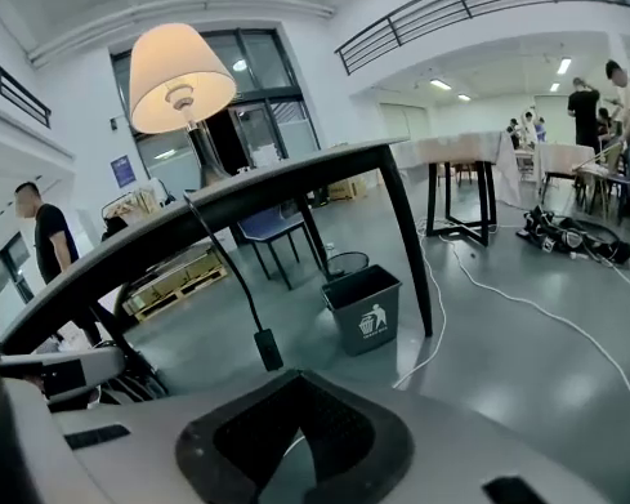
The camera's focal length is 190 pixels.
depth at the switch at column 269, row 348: 0.8 feet
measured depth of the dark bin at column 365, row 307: 2.1 feet
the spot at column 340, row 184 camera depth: 12.4 feet
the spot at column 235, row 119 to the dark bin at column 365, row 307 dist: 13.5 feet
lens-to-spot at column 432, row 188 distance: 4.4 feet
